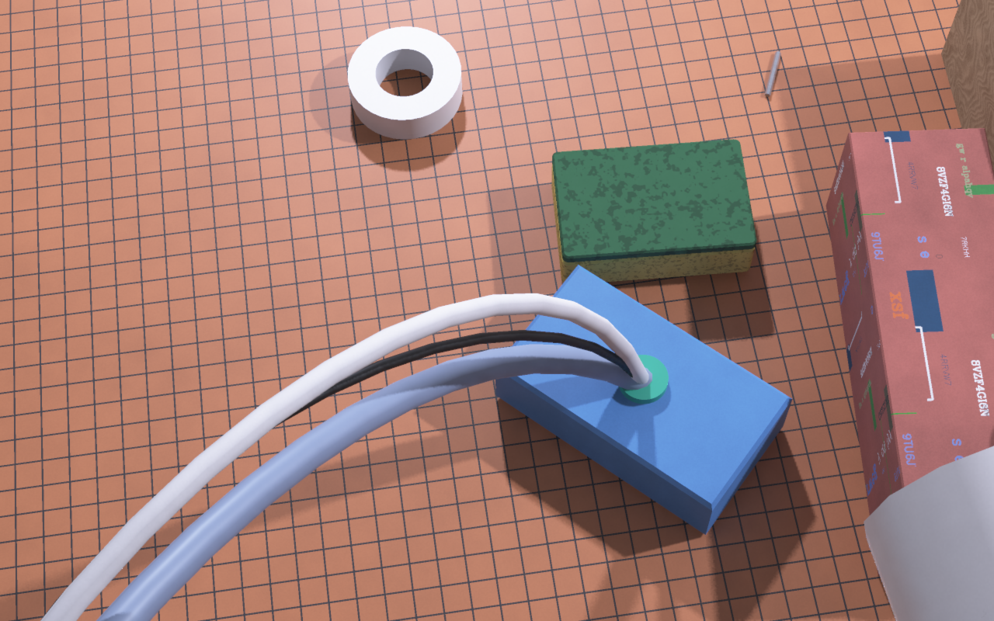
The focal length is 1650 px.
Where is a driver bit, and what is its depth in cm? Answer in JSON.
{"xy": [773, 74], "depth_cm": 91.8}
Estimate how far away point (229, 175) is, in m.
0.90
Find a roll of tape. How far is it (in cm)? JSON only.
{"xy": [401, 56], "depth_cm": 91.6}
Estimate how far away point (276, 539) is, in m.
0.80
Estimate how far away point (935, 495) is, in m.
0.43
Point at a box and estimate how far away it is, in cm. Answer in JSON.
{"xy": [916, 298], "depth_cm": 77.4}
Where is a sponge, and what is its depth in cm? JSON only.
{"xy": [653, 210], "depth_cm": 84.6}
